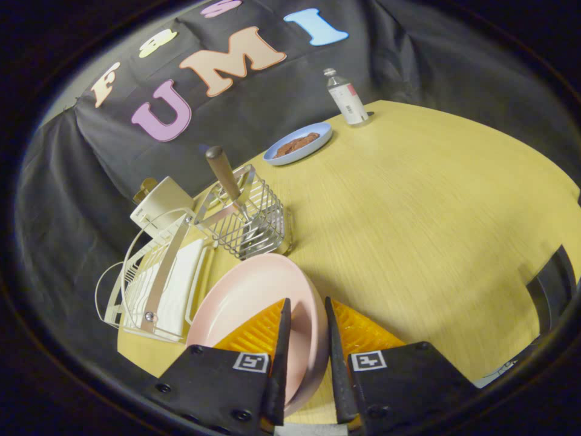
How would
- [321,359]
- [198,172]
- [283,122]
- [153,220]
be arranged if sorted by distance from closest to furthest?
[321,359] → [153,220] → [283,122] → [198,172]

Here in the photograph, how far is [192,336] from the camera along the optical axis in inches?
6.73

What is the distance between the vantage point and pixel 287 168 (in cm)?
44.0

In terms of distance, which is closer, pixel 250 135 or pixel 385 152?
pixel 385 152

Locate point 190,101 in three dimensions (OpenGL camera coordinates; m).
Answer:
(-0.444, 0.572, -0.622)

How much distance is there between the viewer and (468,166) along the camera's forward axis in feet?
0.561

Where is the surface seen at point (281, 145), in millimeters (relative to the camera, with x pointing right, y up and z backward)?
(-33, 253, -565)

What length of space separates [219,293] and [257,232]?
0.098 metres

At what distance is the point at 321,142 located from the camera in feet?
1.355

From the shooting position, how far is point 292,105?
26.37 inches

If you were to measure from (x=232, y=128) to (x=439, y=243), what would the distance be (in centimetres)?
84.9

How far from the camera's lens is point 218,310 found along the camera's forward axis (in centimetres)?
20.7

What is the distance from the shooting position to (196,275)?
0.299 meters

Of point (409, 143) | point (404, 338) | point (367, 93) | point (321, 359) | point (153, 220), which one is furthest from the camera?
point (367, 93)

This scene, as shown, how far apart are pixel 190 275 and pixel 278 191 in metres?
0.237

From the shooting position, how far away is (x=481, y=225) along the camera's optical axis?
0.383 ft

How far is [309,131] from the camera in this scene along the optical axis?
20.92 inches

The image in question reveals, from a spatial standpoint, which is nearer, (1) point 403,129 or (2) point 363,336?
(2) point 363,336

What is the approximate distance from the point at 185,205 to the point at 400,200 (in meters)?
0.631

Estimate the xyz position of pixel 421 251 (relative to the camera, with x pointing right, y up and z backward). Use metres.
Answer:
(0.112, -0.032, -0.141)

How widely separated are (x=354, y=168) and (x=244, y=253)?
22.1cm

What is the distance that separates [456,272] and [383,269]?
0.065 m

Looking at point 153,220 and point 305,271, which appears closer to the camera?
point 305,271
